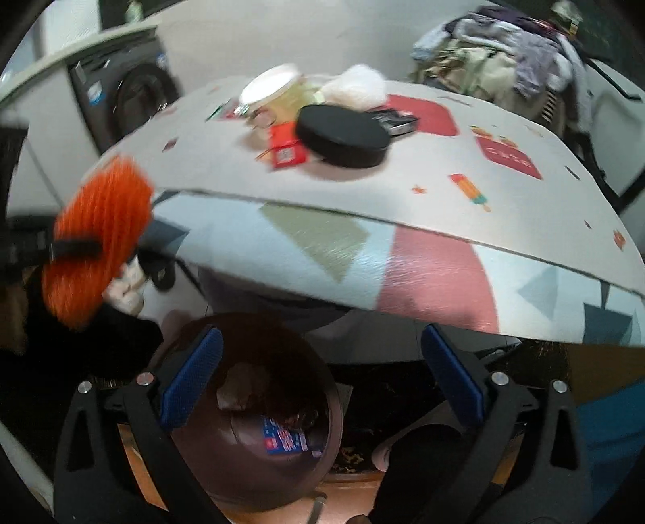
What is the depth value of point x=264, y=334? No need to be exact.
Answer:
I'd say 32cm.
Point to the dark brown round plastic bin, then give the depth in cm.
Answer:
x=258, y=423, 39cm
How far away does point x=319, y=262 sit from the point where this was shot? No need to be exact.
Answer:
16cm or so.
